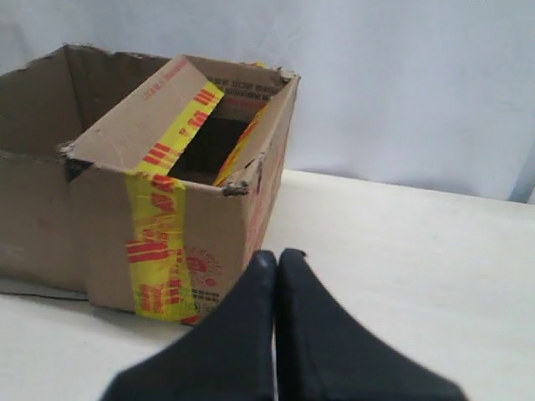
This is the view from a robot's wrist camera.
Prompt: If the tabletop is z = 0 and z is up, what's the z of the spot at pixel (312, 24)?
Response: Around 25.3 cm

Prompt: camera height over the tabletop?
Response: Around 40.9 cm

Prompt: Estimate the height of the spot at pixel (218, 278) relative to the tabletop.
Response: Around 8.5 cm

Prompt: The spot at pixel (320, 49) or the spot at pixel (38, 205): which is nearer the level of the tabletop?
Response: The spot at pixel (38, 205)

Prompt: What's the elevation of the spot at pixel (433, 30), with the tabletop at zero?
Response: Around 26.0 cm

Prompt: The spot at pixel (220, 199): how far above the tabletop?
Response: Around 19.0 cm

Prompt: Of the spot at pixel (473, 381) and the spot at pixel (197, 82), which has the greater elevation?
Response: The spot at pixel (197, 82)

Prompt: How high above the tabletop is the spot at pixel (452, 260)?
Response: Around 0.0 cm

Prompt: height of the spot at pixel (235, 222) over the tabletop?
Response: Around 16.5 cm

